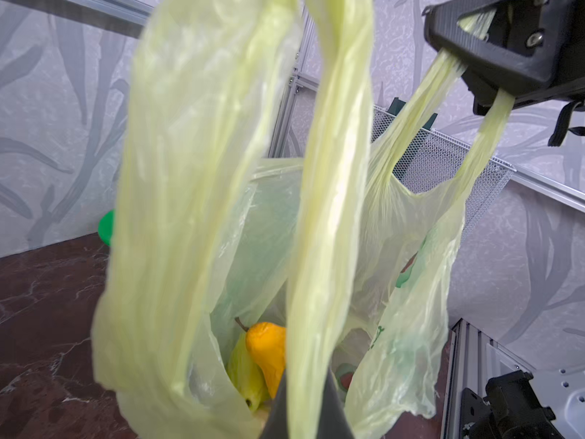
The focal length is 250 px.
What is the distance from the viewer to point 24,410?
299 millimetres

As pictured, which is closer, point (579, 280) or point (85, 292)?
point (85, 292)

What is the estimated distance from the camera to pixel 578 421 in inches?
10.97

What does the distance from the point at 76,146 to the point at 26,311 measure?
0.26m

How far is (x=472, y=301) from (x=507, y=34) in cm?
65.5

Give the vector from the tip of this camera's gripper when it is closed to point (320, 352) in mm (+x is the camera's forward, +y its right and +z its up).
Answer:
(-28, 2, 16)

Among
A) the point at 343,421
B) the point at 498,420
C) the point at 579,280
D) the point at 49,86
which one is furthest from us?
the point at 579,280

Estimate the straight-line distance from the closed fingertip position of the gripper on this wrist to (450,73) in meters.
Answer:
0.18

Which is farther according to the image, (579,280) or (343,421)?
(579,280)

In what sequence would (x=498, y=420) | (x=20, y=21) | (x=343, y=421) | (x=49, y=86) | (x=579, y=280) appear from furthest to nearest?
(x=579, y=280), (x=49, y=86), (x=20, y=21), (x=498, y=420), (x=343, y=421)

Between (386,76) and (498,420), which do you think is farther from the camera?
(386,76)

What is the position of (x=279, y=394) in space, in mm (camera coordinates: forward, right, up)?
(70, -3, -46)

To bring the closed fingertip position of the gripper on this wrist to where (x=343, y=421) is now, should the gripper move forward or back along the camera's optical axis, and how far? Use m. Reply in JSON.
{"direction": "back", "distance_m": 0.034}

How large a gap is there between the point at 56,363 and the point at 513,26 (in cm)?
57.0

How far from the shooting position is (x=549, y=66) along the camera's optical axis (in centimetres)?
13.8

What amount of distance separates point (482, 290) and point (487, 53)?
0.64 meters

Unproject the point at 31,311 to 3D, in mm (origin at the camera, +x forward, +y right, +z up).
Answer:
(382, -379, -125)

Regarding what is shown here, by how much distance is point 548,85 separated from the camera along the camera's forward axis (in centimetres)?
14.1

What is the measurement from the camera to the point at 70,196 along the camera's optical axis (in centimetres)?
49.4

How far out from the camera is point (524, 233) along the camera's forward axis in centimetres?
52.3

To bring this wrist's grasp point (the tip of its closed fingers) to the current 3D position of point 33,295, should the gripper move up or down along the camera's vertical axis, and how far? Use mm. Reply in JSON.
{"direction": "down", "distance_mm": 58}

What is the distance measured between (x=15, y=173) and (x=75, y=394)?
1.112 ft

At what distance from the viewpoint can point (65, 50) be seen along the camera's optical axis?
15.56 inches

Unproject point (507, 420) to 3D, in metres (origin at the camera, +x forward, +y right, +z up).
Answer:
(0.317, 0.294, -0.256)

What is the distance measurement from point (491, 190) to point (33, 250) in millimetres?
895

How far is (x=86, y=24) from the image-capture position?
1.304 ft
